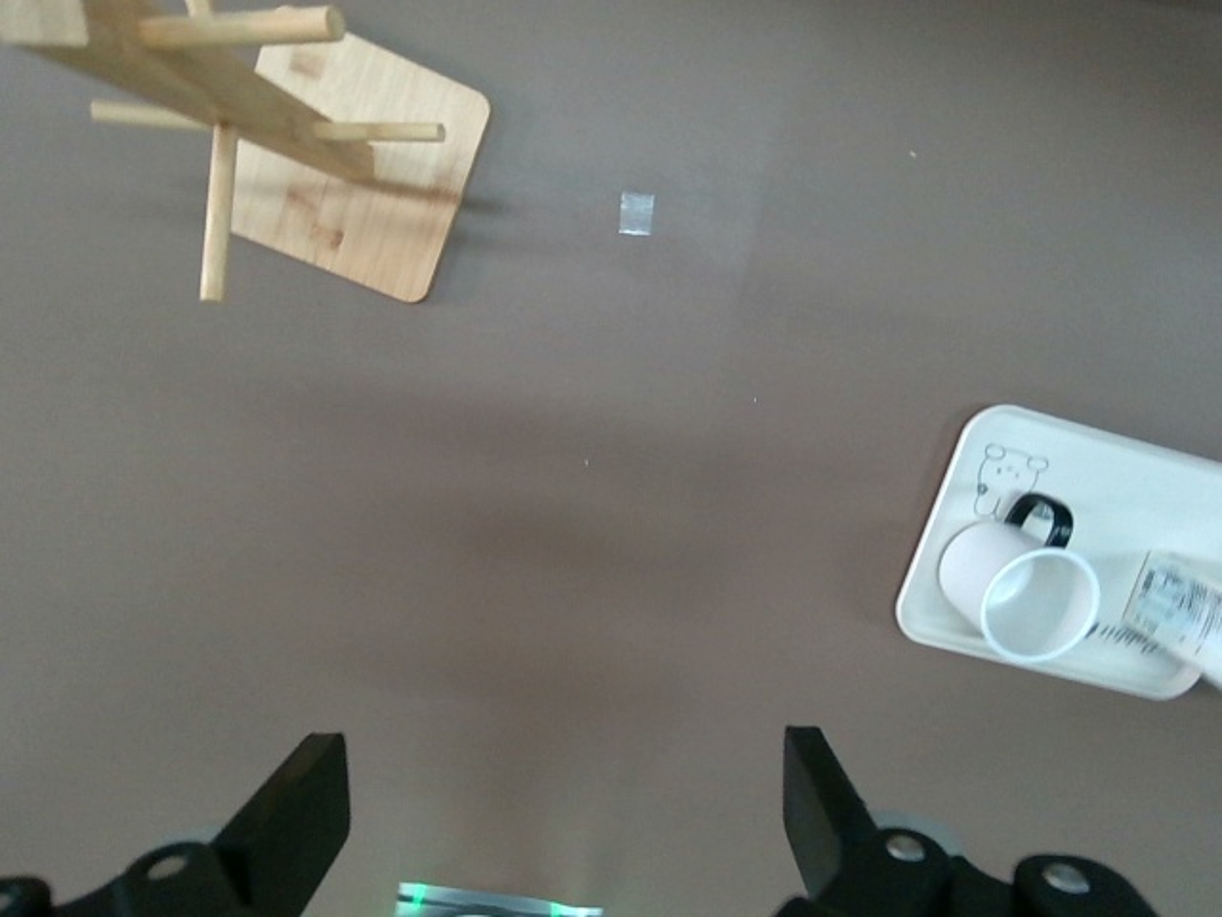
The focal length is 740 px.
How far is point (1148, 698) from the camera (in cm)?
69.4
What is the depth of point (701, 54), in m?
0.54
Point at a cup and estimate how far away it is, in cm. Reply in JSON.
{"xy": [1024, 591], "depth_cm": 64.5}
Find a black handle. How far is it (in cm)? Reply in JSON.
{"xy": [1062, 520], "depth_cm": 61.1}
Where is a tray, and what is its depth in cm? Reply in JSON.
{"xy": [1138, 497], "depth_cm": 64.1}
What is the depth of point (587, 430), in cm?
60.1
